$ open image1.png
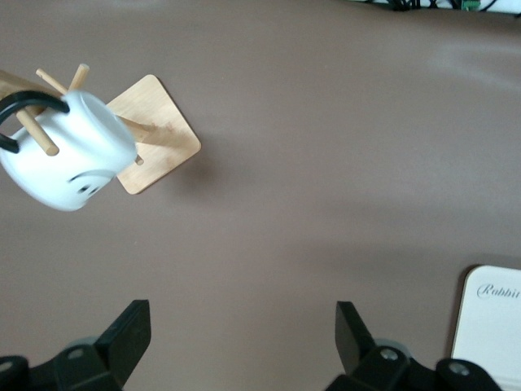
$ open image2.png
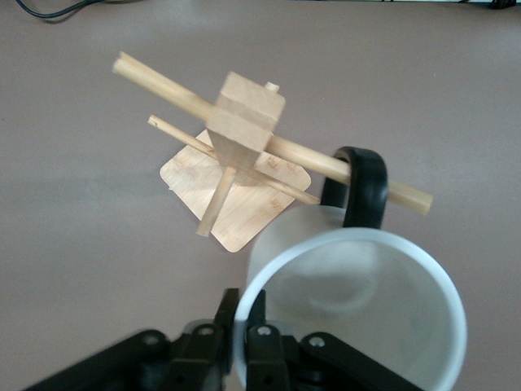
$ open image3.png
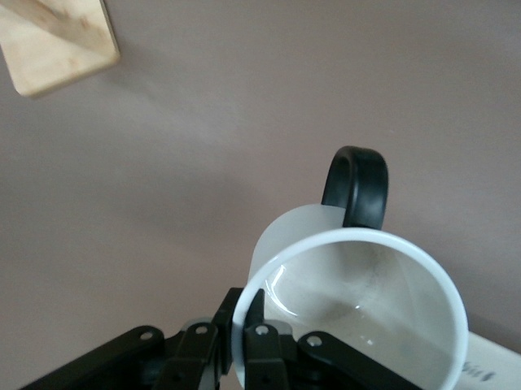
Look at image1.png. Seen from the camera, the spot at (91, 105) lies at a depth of 29.3 centimetres.
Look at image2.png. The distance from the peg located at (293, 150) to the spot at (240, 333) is 8.2 centimetres.
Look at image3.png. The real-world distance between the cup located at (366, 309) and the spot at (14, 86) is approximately 55.4 centimetres.
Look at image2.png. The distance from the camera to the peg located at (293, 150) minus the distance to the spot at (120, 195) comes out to -30.4 centimetres.
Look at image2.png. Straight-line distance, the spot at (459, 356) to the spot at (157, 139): 42.9 centimetres.
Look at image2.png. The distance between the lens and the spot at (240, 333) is 12.7 centimetres.
